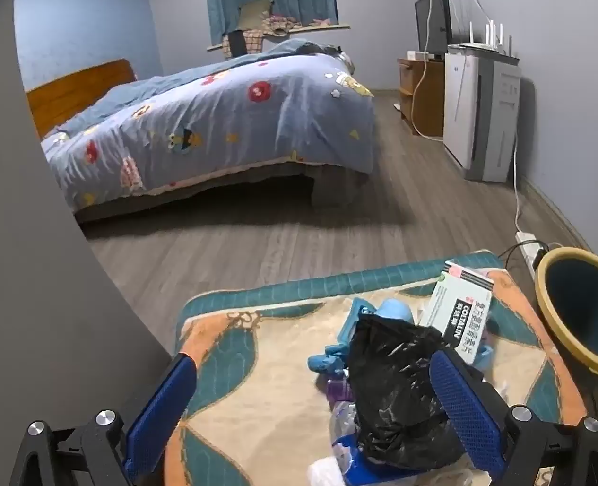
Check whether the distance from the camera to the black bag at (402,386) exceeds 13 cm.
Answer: yes
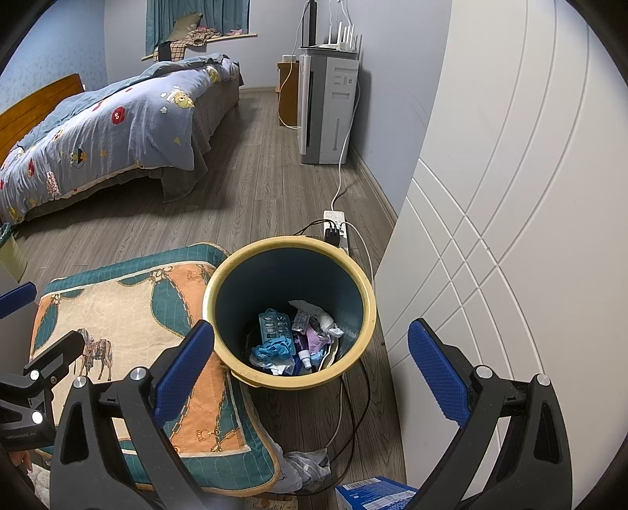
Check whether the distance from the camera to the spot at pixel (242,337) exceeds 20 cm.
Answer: yes
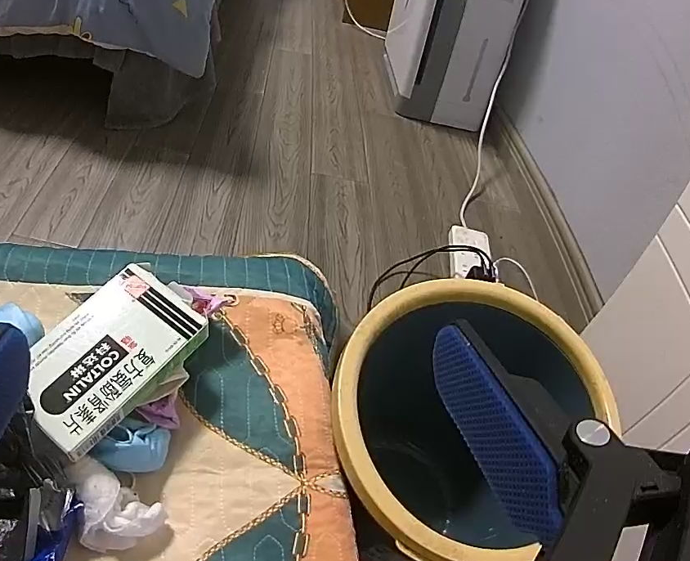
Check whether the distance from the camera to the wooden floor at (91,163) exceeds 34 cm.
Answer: yes
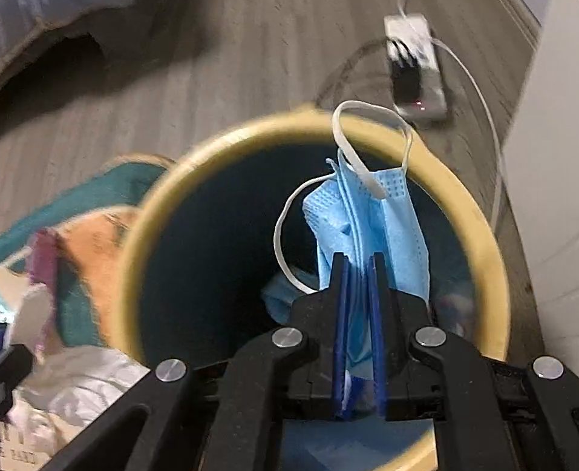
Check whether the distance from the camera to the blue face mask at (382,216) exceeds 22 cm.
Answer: no
